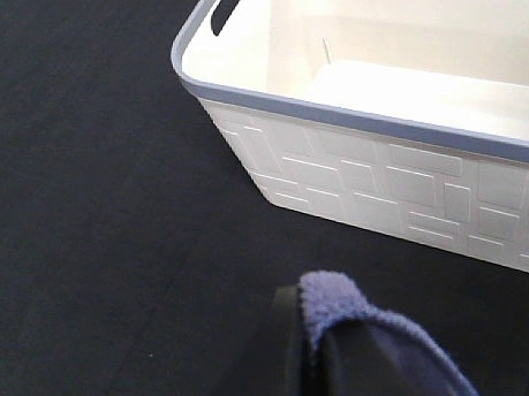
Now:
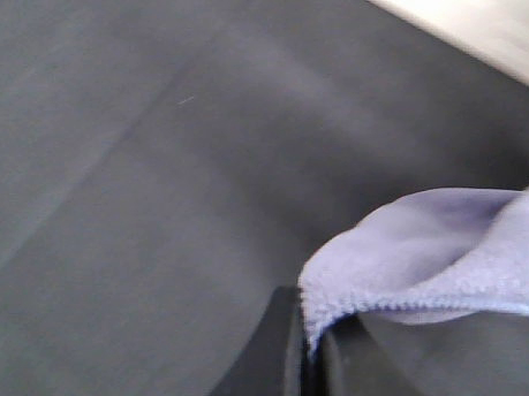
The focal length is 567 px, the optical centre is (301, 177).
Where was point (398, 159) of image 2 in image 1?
hidden
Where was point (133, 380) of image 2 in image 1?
out of view
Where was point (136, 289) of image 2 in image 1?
out of view
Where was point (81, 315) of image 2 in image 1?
out of view
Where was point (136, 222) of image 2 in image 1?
out of view
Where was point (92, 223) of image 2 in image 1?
out of view
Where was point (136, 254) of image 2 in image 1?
out of view
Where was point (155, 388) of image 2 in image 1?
out of view
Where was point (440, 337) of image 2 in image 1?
out of view
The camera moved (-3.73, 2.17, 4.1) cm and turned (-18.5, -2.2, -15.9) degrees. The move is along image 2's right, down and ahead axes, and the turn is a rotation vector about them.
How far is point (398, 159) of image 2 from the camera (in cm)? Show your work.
In image 1: hidden, so can't triangulate
Depth by eye ≈ 48.6 cm
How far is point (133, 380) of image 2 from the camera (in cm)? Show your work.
In image 1: out of view, so can't triangulate
Depth by eye ≈ 46.0 cm
